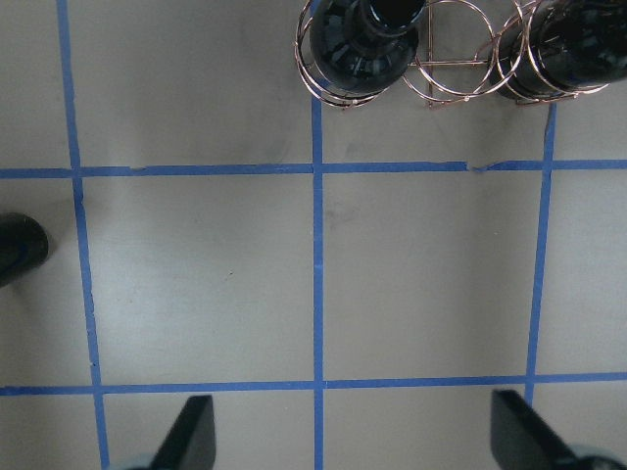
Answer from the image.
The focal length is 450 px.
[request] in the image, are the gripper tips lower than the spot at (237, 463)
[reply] No.
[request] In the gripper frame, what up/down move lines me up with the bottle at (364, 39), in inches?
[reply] It's 6.3in up in the gripper's frame.
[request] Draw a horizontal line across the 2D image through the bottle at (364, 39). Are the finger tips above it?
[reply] No.
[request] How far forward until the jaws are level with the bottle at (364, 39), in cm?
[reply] 11.0cm.
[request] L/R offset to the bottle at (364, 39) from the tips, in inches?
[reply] 0.6in to the right, more or less.
